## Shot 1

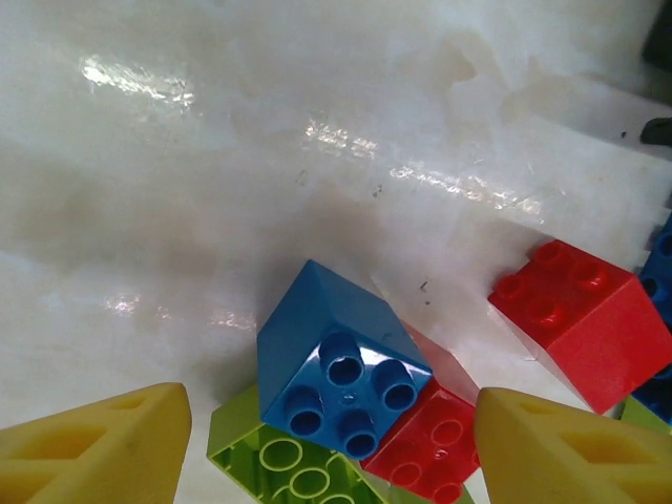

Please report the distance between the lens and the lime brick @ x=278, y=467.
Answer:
The camera sees the lime brick @ x=278, y=467 at a depth of 4.9 inches.
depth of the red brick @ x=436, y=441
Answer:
By my estimate, the red brick @ x=436, y=441 is 4.3 inches from the camera.
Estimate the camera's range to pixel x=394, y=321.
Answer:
From where the picture was taken, pixel x=394, y=321 is about 4.7 inches away.
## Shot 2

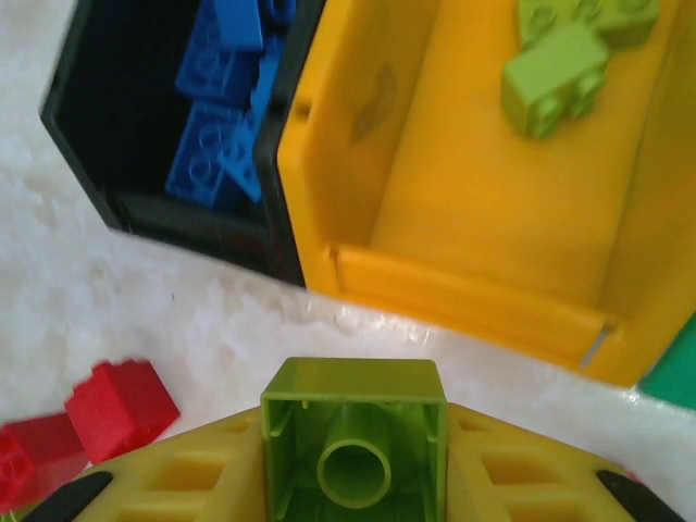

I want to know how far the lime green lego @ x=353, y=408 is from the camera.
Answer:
The camera is separated from the lime green lego @ x=353, y=408 by 3.3 inches.
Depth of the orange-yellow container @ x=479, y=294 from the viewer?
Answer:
Looking through the camera, the orange-yellow container @ x=479, y=294 is about 5.6 inches away.
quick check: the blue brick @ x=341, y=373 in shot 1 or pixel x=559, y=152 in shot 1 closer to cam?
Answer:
Of the blue brick @ x=341, y=373 in shot 1 and pixel x=559, y=152 in shot 1, the one in front from the camera's view is the blue brick @ x=341, y=373 in shot 1.
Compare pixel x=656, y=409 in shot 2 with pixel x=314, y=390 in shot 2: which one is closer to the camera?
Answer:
Measured from the camera, the closer of pixel x=656, y=409 in shot 2 and pixel x=314, y=390 in shot 2 is pixel x=314, y=390 in shot 2.
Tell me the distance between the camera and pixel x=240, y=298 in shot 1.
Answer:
Measured from the camera, pixel x=240, y=298 in shot 1 is 5.0 inches away.
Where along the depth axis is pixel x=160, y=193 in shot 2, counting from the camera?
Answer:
The distance from the camera to pixel x=160, y=193 in shot 2 is 9.1 inches.
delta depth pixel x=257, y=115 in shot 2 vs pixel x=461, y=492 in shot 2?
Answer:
The camera's distance to pixel x=257, y=115 in shot 2 is greater than its distance to pixel x=461, y=492 in shot 2 by 4.7 inches.
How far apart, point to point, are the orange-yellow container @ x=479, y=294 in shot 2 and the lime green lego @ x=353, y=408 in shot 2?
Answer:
The orange-yellow container @ x=479, y=294 in shot 2 and the lime green lego @ x=353, y=408 in shot 2 are 3.0 inches apart.
